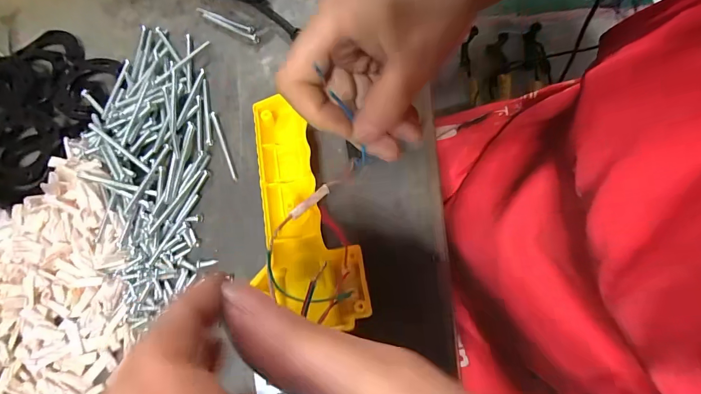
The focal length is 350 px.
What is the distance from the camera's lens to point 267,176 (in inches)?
9.40

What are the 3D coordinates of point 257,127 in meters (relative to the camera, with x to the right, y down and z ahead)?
(-0.064, -0.048, 0.243)

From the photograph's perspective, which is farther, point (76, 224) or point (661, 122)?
point (76, 224)

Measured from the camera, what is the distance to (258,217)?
24.8cm

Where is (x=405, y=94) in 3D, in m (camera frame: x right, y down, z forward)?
(0.028, -0.052, 0.177)

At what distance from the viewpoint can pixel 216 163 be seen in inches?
10.32

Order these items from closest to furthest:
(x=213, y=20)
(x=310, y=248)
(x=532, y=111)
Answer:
(x=310, y=248) → (x=213, y=20) → (x=532, y=111)

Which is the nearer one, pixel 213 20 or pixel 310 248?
pixel 310 248

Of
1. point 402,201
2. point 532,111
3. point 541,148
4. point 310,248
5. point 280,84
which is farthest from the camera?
point 532,111

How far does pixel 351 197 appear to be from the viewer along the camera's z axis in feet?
0.814

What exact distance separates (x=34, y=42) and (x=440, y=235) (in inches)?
14.41

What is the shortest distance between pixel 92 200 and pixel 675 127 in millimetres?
346

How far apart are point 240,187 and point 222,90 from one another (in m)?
0.084

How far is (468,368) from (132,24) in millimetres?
464

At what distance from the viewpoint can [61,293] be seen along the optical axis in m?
0.232

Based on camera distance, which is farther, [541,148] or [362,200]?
[541,148]

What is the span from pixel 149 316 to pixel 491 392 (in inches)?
12.89

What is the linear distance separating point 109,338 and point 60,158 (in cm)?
13.8

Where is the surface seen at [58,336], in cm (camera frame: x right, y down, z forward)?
(-18.8, 9.0, 22.7)

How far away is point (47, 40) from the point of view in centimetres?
29.7

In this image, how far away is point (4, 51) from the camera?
29.0 centimetres

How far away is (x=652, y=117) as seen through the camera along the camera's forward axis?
0.182 metres

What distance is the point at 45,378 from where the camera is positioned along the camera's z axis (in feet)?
0.725
